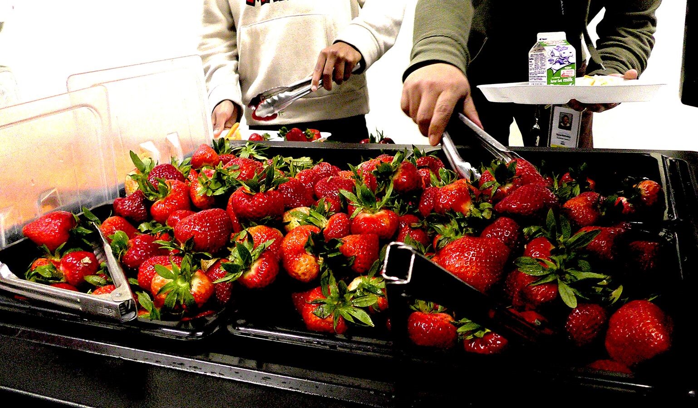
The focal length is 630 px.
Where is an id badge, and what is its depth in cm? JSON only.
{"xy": [564, 127], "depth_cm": 106.0}
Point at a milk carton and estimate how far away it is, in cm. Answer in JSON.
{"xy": [552, 61], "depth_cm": 103.2}
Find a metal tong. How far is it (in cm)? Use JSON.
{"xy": [283, 96], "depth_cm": 117.8}
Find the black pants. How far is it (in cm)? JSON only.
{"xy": [331, 126], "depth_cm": 146.1}
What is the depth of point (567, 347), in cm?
55.7
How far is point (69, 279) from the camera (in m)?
0.665
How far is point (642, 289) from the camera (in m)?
0.575
